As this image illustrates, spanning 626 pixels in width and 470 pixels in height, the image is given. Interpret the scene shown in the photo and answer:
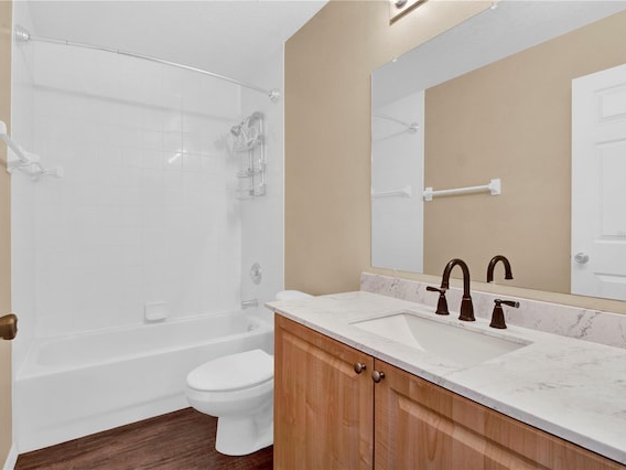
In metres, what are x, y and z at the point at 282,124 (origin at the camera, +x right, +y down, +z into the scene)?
(-0.22, -0.78, 2.31)

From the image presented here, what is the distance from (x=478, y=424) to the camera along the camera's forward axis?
64 cm

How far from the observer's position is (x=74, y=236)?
231cm

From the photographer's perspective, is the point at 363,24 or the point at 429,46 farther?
the point at 363,24

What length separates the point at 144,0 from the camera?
1827 millimetres

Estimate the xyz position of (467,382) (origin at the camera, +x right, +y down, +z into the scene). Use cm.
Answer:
(31, 30, 68)

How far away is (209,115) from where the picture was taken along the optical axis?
283 centimetres

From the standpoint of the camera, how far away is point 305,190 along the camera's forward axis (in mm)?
2085

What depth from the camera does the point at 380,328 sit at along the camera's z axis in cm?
122

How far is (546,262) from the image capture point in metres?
1.08

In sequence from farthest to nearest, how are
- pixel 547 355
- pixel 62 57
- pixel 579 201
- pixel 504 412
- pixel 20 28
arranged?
pixel 62 57 → pixel 20 28 → pixel 579 201 → pixel 547 355 → pixel 504 412

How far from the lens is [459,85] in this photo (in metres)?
1.32

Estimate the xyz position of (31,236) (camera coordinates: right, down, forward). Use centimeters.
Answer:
(-184, 1, 209)

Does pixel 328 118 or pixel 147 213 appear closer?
pixel 328 118

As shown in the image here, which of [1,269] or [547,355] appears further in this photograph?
[1,269]

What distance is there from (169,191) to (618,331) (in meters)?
2.75

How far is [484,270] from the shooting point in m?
1.23

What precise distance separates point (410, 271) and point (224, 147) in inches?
83.5

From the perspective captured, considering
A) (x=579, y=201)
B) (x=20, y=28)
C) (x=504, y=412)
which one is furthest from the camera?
(x=20, y=28)

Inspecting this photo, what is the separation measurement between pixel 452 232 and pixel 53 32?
9.01ft

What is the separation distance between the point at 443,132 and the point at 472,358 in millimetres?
871

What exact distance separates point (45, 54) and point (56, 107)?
0.36m

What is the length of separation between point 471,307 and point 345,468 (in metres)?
0.65
